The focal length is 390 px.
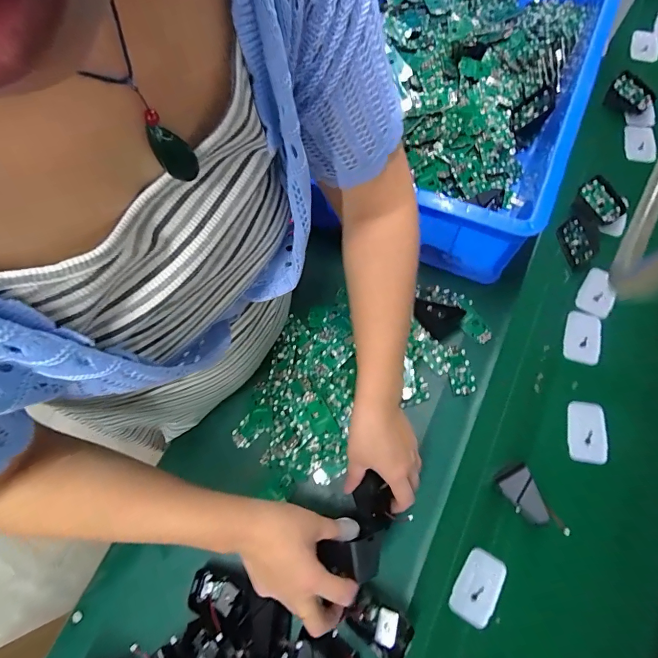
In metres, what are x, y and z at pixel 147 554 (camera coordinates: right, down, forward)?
(-0.225, 0.279, 0.481)

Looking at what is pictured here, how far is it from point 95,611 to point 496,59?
0.976 meters

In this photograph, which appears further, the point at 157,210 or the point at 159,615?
the point at 159,615

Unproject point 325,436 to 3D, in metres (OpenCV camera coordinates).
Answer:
(-0.004, 0.134, 0.484)

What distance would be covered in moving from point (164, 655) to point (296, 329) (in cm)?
40.2

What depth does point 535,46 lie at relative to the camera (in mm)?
636

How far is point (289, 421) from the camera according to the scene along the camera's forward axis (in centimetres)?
49.9

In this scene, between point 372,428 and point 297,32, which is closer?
point 297,32

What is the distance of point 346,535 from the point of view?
378 millimetres

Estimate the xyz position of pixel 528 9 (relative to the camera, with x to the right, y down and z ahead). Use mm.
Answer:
(361, -577, 701)

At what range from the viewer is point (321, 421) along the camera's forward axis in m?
0.491

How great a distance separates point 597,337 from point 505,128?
0.349 m

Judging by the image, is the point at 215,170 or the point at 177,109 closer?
the point at 177,109

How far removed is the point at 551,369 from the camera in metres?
0.520

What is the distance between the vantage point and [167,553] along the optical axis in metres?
0.483

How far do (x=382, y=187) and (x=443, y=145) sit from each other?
13.78 inches

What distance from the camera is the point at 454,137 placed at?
0.599 metres

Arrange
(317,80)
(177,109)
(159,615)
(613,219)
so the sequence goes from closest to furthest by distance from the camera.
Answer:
(177,109) → (317,80) → (159,615) → (613,219)

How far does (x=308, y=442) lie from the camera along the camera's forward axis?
0.494 m

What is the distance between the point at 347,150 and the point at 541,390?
0.416 m

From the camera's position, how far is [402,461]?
0.380 m

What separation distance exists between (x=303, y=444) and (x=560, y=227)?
19.27 inches

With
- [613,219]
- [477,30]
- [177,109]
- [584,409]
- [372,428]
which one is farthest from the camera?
[477,30]
